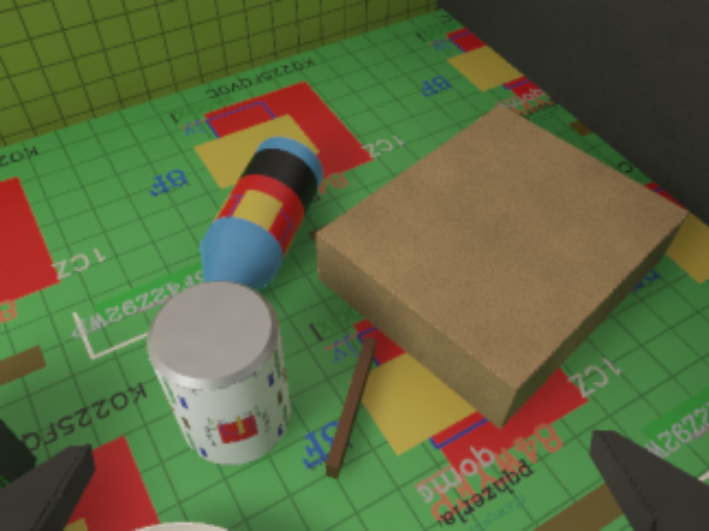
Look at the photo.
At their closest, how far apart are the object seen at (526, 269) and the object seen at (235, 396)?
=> About 8.5 centimeters.
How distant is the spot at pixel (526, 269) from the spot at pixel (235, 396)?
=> About 22.7 centimeters.
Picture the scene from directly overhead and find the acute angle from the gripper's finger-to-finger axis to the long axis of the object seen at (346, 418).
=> About 73°.
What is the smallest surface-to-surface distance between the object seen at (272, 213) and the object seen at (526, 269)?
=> About 2.5 centimeters.
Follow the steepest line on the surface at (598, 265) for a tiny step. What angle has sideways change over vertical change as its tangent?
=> About 90°.
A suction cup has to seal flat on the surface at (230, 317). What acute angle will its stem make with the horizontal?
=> About 90°.
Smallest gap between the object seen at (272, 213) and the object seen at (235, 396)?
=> About 2.8 centimeters.
